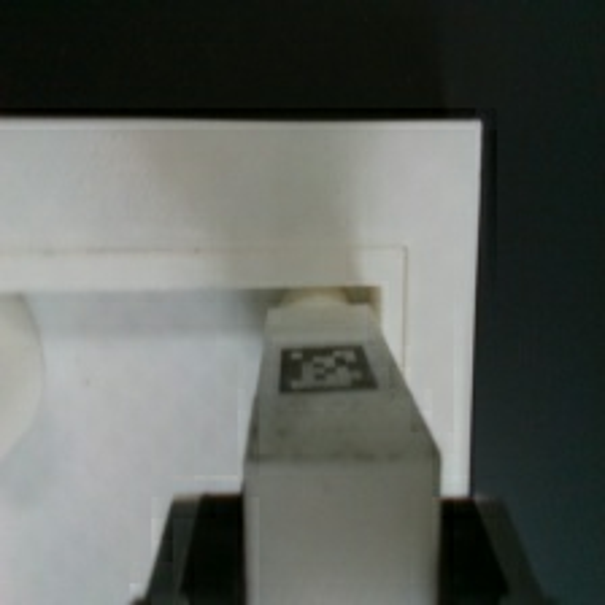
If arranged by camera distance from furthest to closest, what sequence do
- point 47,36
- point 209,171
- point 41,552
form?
1. point 41,552
2. point 47,36
3. point 209,171

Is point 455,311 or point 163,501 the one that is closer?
point 455,311

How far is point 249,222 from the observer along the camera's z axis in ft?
0.403

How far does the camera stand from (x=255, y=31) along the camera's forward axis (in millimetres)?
143

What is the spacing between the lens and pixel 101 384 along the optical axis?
6.08 inches

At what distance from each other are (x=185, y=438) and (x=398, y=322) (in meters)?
0.082

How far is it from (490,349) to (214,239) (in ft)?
0.335

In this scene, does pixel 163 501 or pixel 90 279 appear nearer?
pixel 90 279

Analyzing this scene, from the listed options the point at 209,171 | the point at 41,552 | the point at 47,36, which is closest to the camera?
the point at 209,171

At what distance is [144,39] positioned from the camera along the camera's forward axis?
5.60 inches

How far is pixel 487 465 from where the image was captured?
6.41 inches

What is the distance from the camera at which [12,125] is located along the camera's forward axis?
11.9 centimetres

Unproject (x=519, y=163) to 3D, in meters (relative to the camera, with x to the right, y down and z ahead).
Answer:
(0.074, -0.026, 0.149)

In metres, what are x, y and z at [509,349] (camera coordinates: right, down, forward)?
(0.074, 0.011, 0.157)

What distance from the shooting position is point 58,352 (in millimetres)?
153

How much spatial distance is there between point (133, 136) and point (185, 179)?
15 mm

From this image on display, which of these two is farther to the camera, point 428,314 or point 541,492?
point 541,492

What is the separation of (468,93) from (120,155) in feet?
0.367

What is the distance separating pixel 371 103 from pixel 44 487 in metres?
0.143

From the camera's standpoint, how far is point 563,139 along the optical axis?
0.149 meters

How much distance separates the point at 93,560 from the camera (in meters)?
0.163

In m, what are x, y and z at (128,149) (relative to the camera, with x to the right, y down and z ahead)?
(-0.050, -0.023, 0.119)

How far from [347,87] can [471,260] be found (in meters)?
0.052
